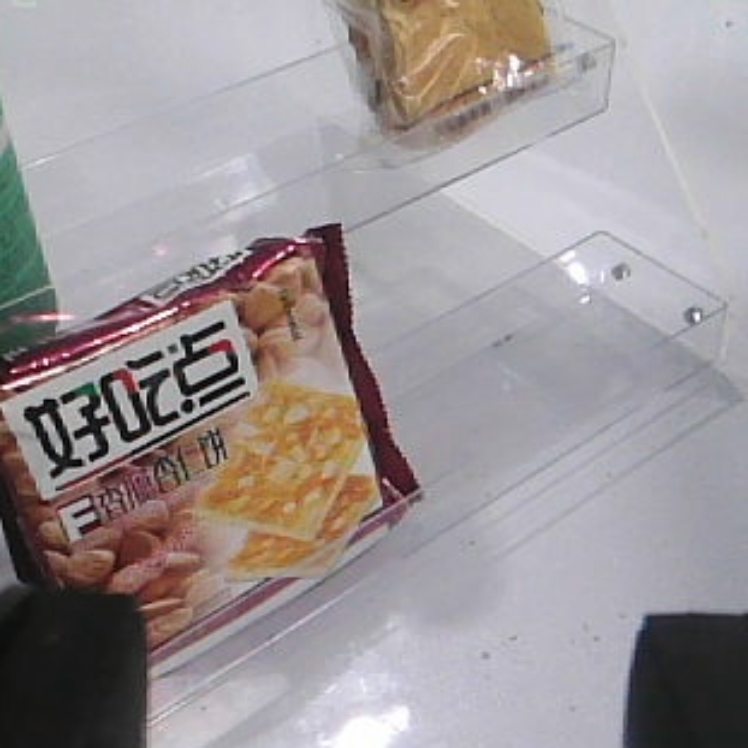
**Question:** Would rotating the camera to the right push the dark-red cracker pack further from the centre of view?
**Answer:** yes

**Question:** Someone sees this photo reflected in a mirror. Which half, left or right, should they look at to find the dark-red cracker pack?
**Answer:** right

